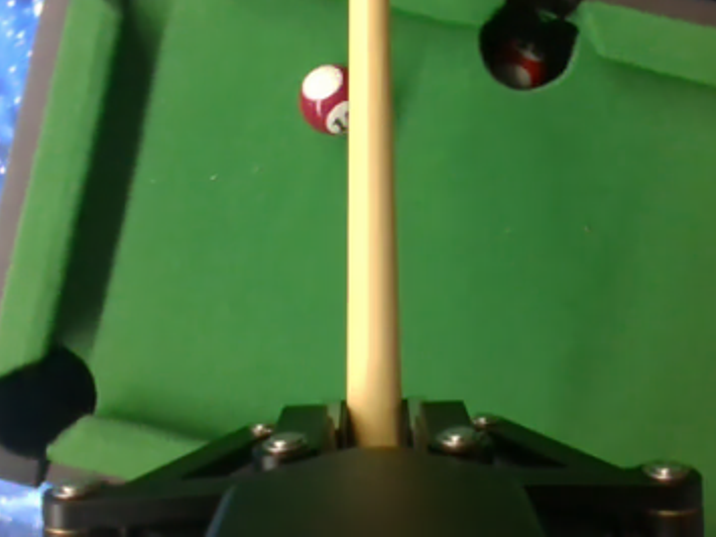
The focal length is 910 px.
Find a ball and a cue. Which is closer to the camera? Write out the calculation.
Ball: pixel (323, 101), depth ≈ 31.1 cm
Cue: pixel (372, 206), depth ≈ 18.2 cm
Compare the depths: 18.2 < 31.1
Closer: cue
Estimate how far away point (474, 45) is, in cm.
32.9
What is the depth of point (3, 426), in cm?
33.8
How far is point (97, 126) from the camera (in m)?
0.326
